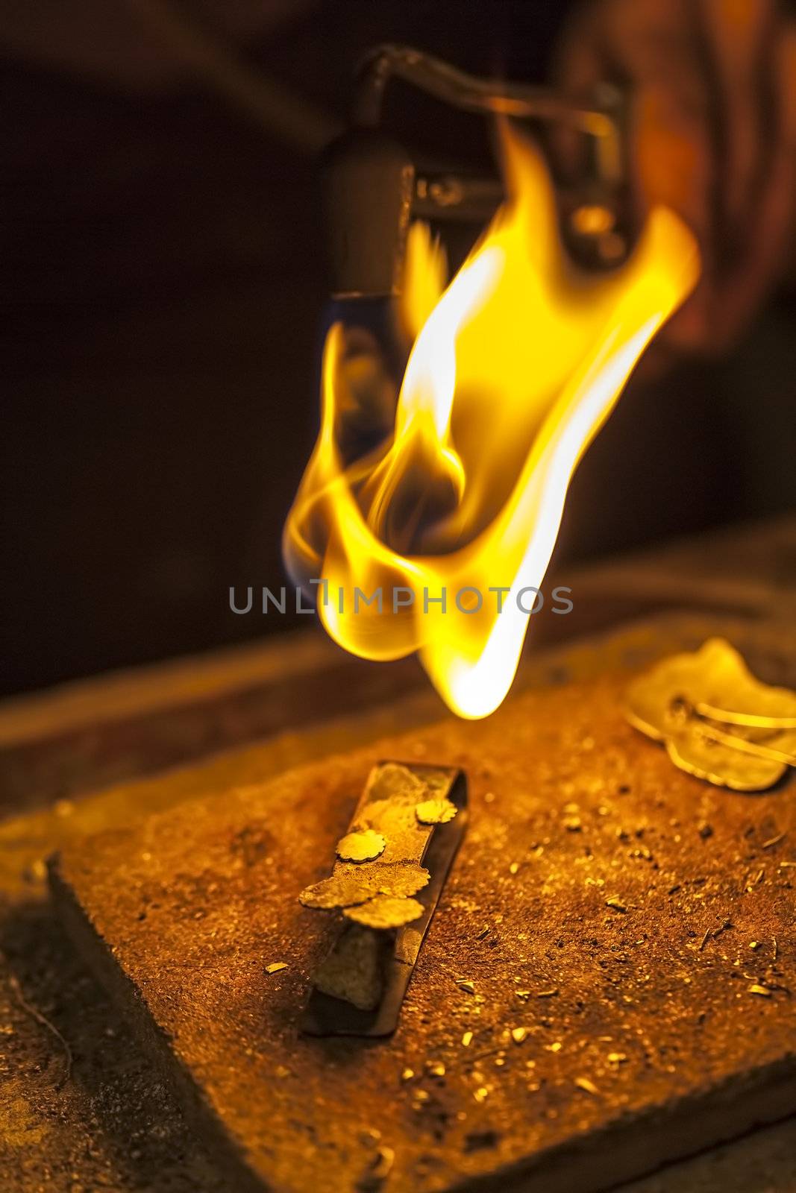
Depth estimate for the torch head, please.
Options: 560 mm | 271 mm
271 mm
